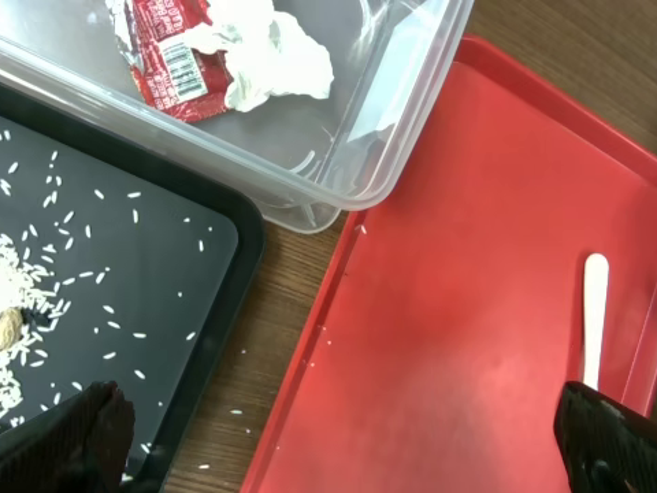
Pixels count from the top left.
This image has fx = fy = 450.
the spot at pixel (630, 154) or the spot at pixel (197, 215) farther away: spot at pixel (630, 154)
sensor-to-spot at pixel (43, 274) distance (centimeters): 24
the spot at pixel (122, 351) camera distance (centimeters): 25
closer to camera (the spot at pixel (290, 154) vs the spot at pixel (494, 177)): spot at pixel (290, 154)
